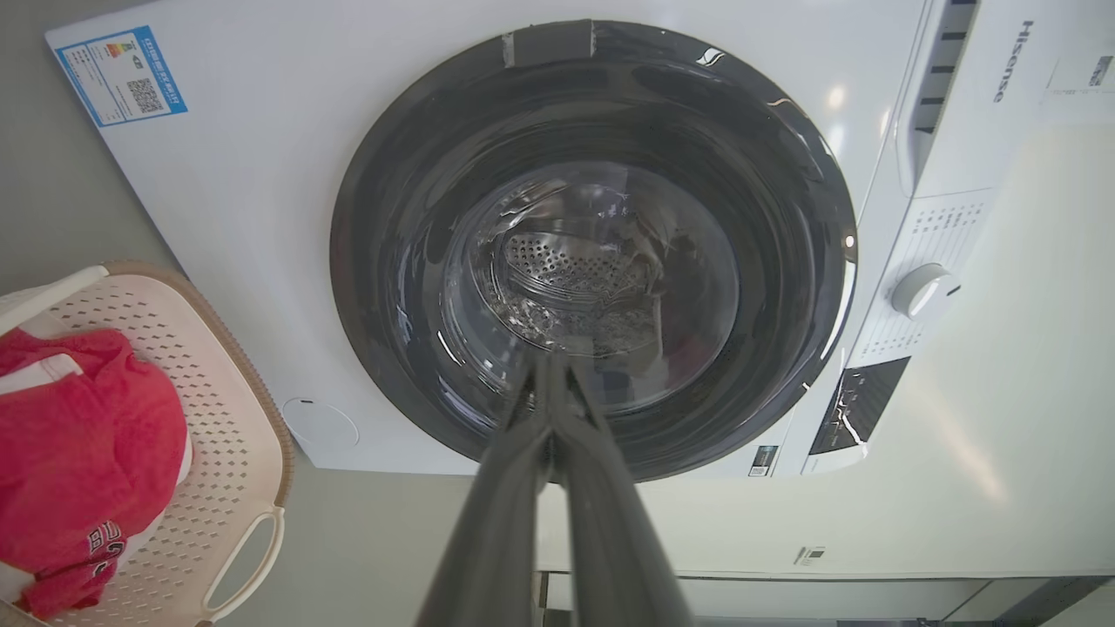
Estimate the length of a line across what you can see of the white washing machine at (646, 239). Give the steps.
True span ≈ 93.9 cm
Endpoints: (165, 239), (976, 239)
Span in the image = 976 - 165 = 811 px
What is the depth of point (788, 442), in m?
0.640
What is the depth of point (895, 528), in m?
0.852
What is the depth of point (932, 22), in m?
0.341
